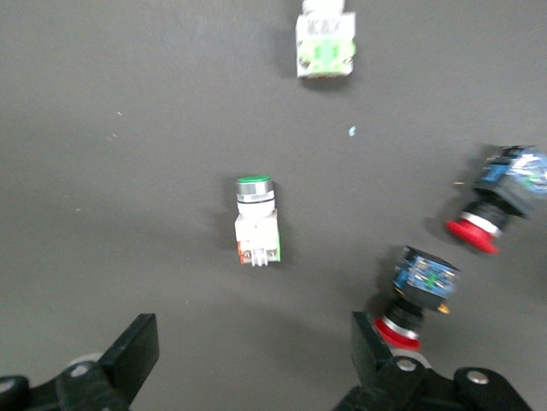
I'd like the distance from the camera to the green button at (x=257, y=221). (Unit: metres)
about 0.237 m

How do the spot at (x=268, y=312) and the spot at (x=401, y=32) compare, which is closer to the camera?
the spot at (x=401, y=32)

I'd like the distance from the camera to the spot at (x=267, y=42). (Unit: metres)
about 0.240 m

Taking 0.11 m as the threshold, is the spot at (x=460, y=97) beyond it from the camera? (yes/no)
yes

More than 0.17 m between the camera and the spot at (x=34, y=91)? (yes/no)
yes

